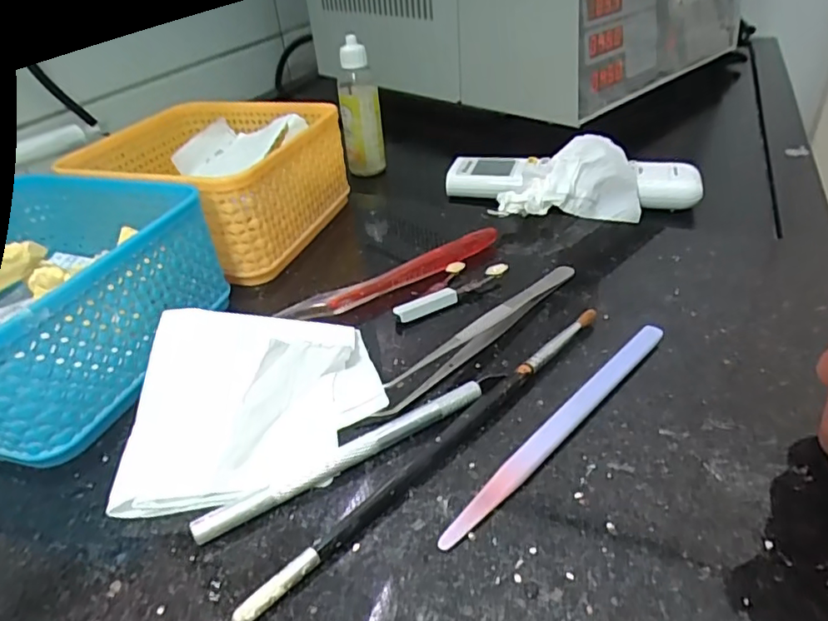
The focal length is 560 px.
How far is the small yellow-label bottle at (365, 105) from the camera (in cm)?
44.8
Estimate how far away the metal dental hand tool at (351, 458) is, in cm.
20.7
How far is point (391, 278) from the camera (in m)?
0.294
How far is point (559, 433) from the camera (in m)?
0.213
